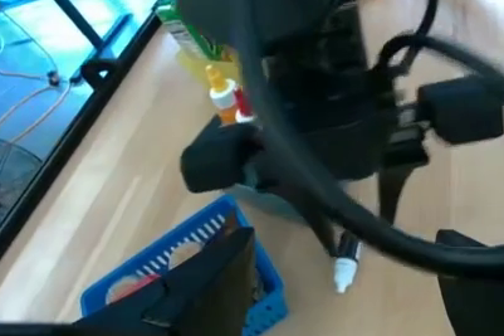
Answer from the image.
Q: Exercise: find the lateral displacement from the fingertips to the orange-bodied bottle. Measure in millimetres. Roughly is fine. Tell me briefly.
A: 90 millimetres to the left, roughly.
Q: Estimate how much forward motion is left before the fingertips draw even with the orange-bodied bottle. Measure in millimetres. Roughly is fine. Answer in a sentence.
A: That'd be 291 millimetres.
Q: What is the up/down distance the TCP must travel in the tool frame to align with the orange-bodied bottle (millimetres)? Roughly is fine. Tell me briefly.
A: 5 millimetres up in the wrist view.
